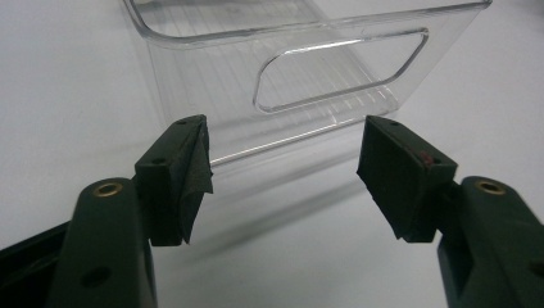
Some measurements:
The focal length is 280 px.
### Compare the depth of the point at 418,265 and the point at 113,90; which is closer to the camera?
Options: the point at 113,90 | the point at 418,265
the point at 418,265

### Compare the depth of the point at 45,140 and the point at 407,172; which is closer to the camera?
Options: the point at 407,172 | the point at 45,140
the point at 407,172

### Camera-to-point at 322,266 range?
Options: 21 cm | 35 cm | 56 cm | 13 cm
13 cm

